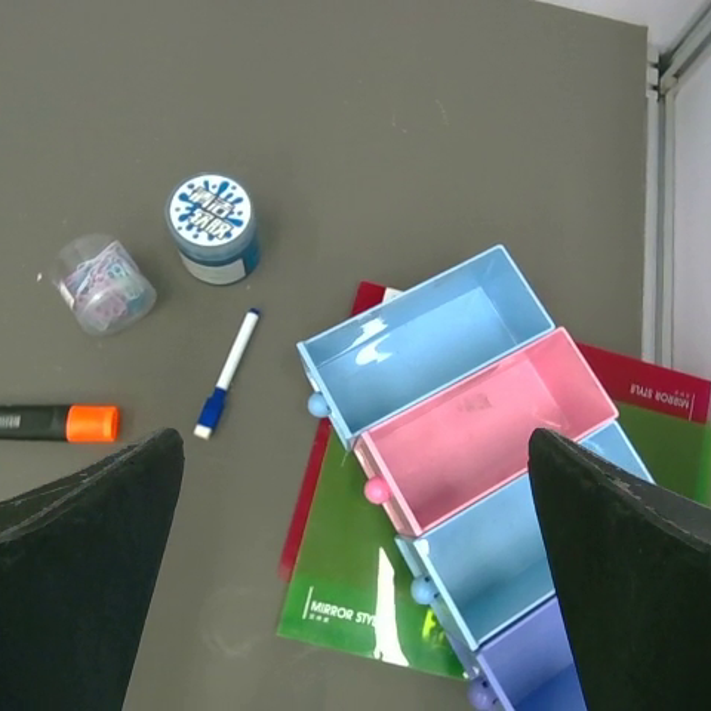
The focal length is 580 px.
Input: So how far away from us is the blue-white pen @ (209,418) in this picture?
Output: 17.5 inches
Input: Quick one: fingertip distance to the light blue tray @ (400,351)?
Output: 12.9 inches
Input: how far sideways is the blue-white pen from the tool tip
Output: left by 4.6 inches
